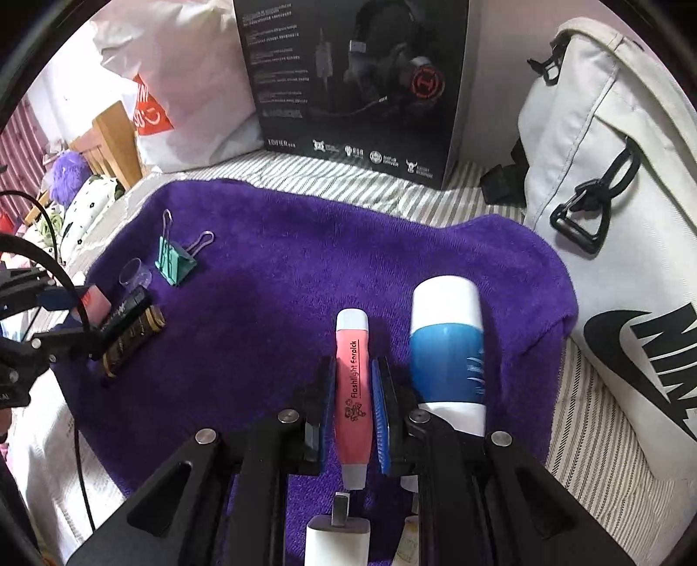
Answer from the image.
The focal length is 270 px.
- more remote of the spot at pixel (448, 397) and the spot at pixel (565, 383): The spot at pixel (565, 383)
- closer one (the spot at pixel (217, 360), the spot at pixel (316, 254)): The spot at pixel (217, 360)
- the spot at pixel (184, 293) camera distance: 17 centimeters
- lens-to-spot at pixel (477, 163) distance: 25 centimeters
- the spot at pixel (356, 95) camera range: 18 centimeters
